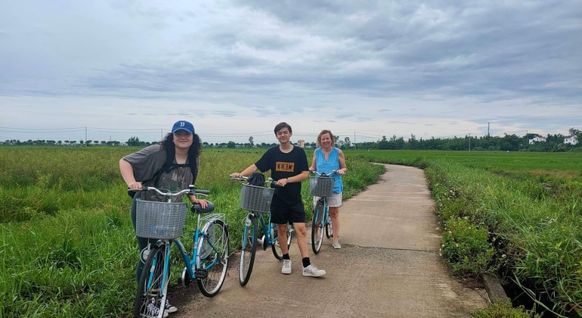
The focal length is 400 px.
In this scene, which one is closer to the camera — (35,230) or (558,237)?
(558,237)

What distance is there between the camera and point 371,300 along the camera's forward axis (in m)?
4.04

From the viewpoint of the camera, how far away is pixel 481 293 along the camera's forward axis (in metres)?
4.26

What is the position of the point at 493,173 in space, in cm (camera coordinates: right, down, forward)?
(1145, 79, 2252)

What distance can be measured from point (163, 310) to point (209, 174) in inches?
450

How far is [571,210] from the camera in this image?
22.6 ft

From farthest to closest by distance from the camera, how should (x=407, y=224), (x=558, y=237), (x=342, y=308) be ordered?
(x=407, y=224) → (x=558, y=237) → (x=342, y=308)

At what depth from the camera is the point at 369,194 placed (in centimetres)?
1280

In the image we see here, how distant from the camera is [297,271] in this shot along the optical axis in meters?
4.99

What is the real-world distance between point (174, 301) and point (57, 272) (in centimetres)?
114

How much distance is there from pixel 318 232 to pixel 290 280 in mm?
1415

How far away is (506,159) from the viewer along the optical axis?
39969 mm

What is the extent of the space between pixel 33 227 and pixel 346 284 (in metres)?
4.55

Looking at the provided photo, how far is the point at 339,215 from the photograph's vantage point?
29.2ft

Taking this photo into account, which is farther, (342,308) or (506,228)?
(506,228)

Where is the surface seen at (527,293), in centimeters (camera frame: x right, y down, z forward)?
(241, 137, 405)

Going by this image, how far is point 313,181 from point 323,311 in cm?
229

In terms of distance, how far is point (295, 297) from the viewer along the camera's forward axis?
4109mm

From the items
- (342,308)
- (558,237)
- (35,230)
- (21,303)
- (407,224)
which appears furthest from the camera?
(407,224)

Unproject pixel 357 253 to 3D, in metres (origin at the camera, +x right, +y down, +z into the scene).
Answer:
(0.98, 1.38, 5.84)

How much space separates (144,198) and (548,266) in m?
4.10

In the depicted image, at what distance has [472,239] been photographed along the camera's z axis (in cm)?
508

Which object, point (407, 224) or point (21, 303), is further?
point (407, 224)
